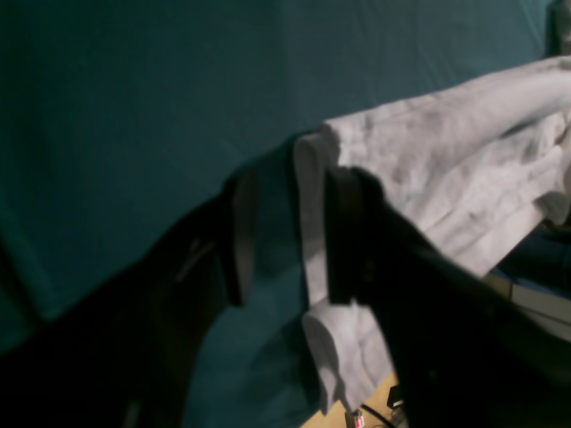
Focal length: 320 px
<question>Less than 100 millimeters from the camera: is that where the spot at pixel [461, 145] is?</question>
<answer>no</answer>
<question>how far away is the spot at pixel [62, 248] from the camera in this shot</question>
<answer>14 centimeters</answer>
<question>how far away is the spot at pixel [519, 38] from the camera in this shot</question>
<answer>34 centimeters</answer>
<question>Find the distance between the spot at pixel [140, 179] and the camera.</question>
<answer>15 centimeters</answer>
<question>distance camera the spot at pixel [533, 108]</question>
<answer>31 centimeters</answer>
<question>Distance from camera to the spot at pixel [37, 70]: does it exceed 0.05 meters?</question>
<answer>yes</answer>
